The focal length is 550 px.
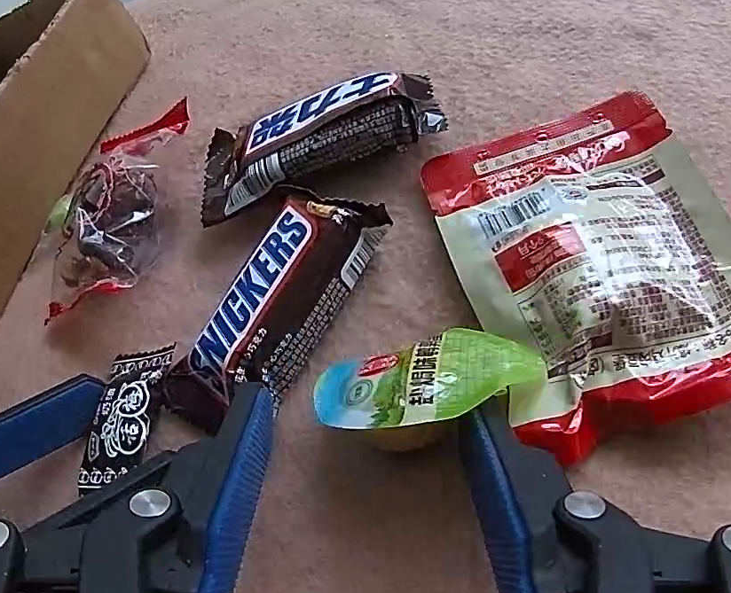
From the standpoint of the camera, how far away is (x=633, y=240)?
123 mm

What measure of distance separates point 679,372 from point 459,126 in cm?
10.5

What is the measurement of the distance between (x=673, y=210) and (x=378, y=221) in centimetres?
8.1

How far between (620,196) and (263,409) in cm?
10.4

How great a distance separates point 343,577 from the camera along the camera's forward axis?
0.380 feet

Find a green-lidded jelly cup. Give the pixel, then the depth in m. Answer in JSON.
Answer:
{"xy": [420, 394], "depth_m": 0.112}

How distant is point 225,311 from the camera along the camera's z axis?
0.465ft

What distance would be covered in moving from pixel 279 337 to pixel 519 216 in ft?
0.229

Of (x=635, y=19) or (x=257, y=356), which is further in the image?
(x=635, y=19)

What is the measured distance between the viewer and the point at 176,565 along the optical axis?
6.8 cm

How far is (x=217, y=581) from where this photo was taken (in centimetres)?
7.0

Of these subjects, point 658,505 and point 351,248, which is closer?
point 658,505

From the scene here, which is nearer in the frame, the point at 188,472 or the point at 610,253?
the point at 188,472

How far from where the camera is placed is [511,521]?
0.253ft

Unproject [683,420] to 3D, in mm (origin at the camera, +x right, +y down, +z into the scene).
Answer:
(73, 30, 108)

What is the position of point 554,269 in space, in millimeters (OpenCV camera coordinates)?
(45, -6, 124)

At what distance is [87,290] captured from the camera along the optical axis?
0.552 ft

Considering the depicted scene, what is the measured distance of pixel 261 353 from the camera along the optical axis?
0.442 feet

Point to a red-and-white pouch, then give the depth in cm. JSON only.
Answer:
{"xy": [610, 269], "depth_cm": 11.8}
